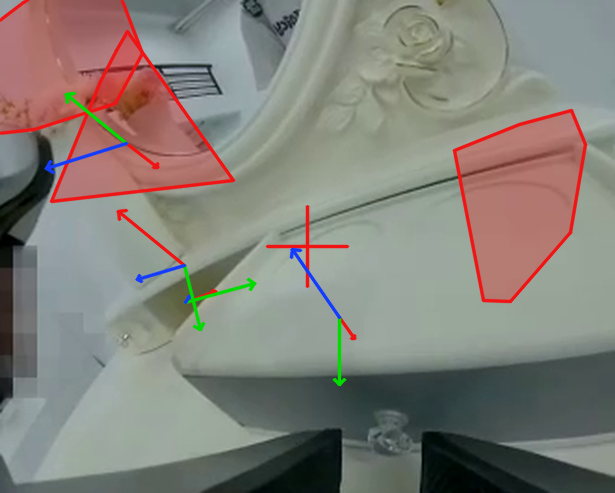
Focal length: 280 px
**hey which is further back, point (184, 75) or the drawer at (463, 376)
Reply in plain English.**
Checking point (184, 75) against the drawer at (463, 376), the farther from the camera turns out to be point (184, 75).

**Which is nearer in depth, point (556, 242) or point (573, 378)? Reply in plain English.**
Checking point (556, 242) against point (573, 378), the one with less depth is point (573, 378).

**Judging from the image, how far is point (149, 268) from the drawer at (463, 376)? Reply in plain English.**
The segment joining point (149, 268) and the drawer at (463, 376) has a length of 419mm.

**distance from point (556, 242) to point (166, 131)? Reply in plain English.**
The 3D distance between point (556, 242) and point (166, 131) comes to 548mm.

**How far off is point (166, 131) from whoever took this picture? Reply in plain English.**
Relative to the camera, point (166, 131) sits at a depth of 471mm.

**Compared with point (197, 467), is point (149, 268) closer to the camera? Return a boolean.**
False

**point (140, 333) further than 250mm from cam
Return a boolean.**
True

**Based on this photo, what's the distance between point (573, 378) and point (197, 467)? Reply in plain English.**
Measured point to point, point (573, 378) and point (197, 467) are 109mm apart.

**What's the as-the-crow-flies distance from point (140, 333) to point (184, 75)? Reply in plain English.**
The distance separating point (140, 333) and point (184, 75) is roughly 7107mm.

